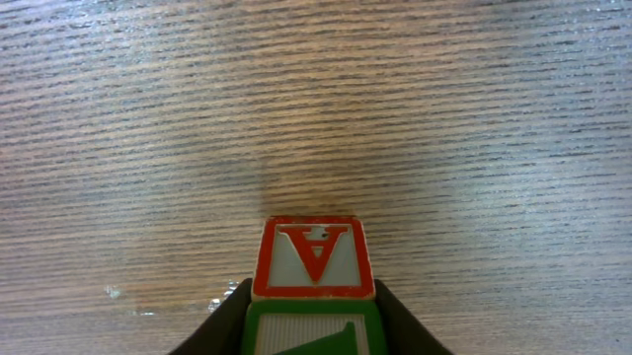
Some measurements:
In the plane at right angles to the fingers, the tool must move to align with the top cube by 0.000 m to the right and 0.017 m up.
The range from the camera to the top cube is 0.083 m.
